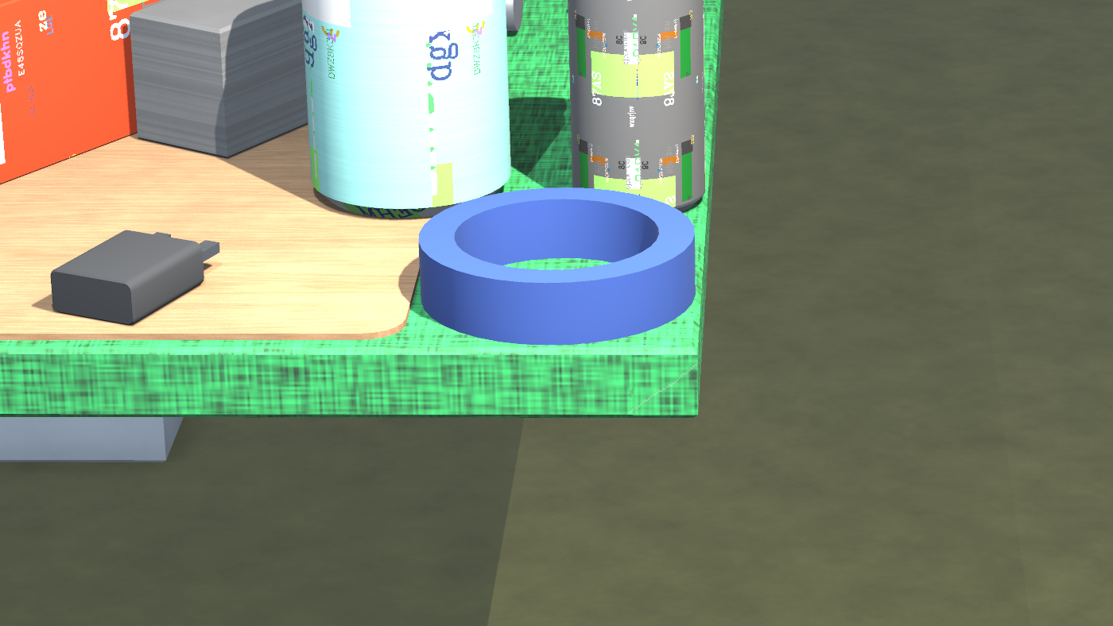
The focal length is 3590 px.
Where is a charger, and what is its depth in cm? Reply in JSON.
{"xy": [129, 276], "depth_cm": 131.1}
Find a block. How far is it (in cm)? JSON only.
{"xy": [219, 73], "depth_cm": 147.2}
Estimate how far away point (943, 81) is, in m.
4.566
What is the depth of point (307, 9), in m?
1.402
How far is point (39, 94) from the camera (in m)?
1.469
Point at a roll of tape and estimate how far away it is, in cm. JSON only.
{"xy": [557, 295], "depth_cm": 128.5}
